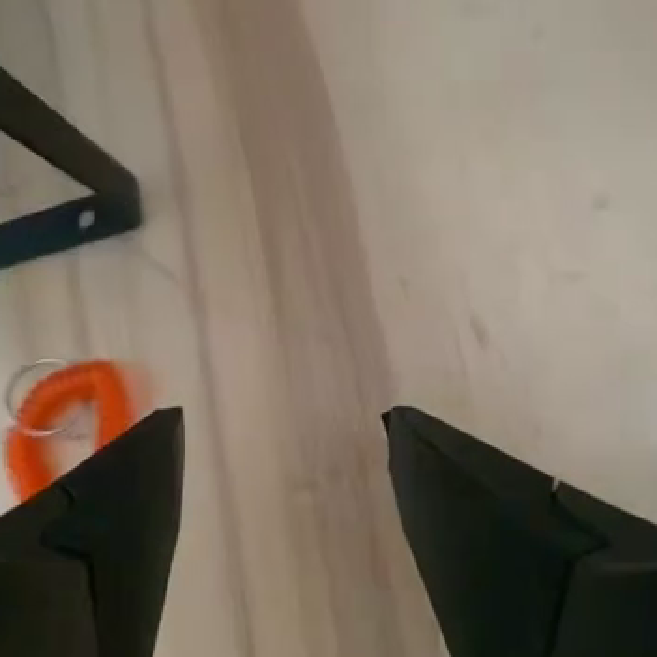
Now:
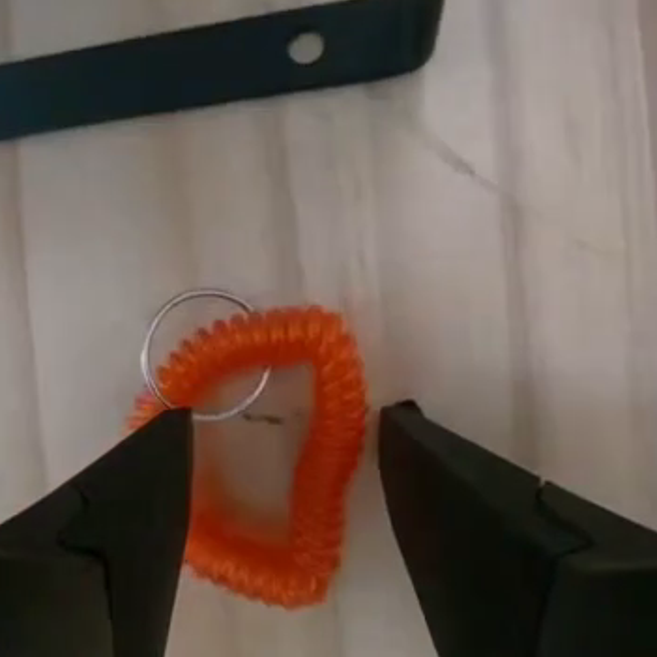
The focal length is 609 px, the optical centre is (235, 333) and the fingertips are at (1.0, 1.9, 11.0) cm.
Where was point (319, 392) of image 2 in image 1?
[102, 415]
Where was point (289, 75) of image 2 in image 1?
[79, 234]
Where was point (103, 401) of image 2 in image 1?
out of view
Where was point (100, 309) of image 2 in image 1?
out of view
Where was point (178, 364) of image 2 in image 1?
[30, 405]
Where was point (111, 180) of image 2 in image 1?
out of view
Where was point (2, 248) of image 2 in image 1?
out of view
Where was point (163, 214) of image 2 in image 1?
[18, 319]
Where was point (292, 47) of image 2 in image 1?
[80, 218]
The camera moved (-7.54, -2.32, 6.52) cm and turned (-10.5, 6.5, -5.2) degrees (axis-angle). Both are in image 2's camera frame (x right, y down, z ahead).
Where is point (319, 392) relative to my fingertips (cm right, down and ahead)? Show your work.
Same point in image 1: (102, 415)
Lens distortion: small
Without the rotation = (102, 415) rotated by (10.5, -6.5, 5.2) degrees = (26, 288)
Parallax in x = 26 - 319 = -293 px
Pixels from centre = 26 - 235 = -209 px
Depth = (focal length * move right - pixels from centre * move ahead) / parallax = (609 * (-7.54) - (-209) * 6.52) / (-293) = (-4591.86 - (-1362.68)) / (-293) = -3229.18 / (-293) = 11.0 cm
Right of the camera = (x - centre x) * depth / focal length = (319 - 235) * 11.0 / 609 = 1.5 cm
Down from the camera = (y - centre y) * depth / focal length = (392 - 333) * 11.0 / 609 = 1.1 cm
From the fingertips = (right, down, depth) - fingertips = (1.5, 1.1, 11.0) - (1.0, 1.9, 11.0) = (0.5, -0.8, 0.0) cm
Is that point where the fingertips would close? yes
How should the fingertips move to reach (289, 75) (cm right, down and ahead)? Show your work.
Same point in image 1: (79, 234)
Lens distortion: small
Without the rotation = (79, 234) rotated by (10.5, -6.5, 5.2) degrees = (8, 90)
Parallax in x = 8 - 289 = -281 px
Pixels from centre = 8 - 235 = -227 px
Depth = (focal length * move right - pixels from centre * move ahead) / parallax = (609 * (-7.54) - (-227) * 6.52) / (-281) = (-4591.86 - (-1480.04)) / (-281) = -3111.82 / (-281) = 11.1 cm
Right of the camera = (x - centre x) * depth / focal length = (289 - 235) * 11.1 / 609 = 1.0 cm
Down from the camera = (y - centre y) * depth / focal length = (75 - 333) * 11.1 / 609 = -4.7 cm
From the fingertips = (right, down, depth) - fingertips = (1.0, -4.7, 11.1) - (1.0, 1.9, 11.0) = (0.0, -6.6, 0.1) cm
Is that point where the fingertips would close? no
